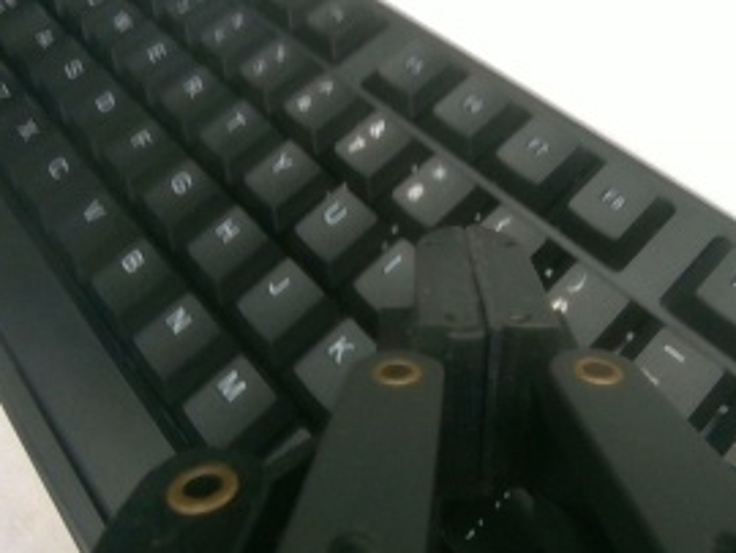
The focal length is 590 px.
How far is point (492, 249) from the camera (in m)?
0.092
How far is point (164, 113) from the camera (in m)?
0.143
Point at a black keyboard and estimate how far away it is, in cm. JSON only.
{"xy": [175, 140], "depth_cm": 14.1}
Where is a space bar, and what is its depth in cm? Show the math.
Location: (104, 429)
Endpoints: (13, 358), (81, 316)
Span in pixels = sqrt((81 - 13)^2 + (358 - 316)^2) = 80 px
Actual span ≈ 1.6 cm
Depth = focal length * actual span / span in pixels = 590 * 1.6 / 80 = 11.8 cm
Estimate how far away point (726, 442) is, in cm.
9.3
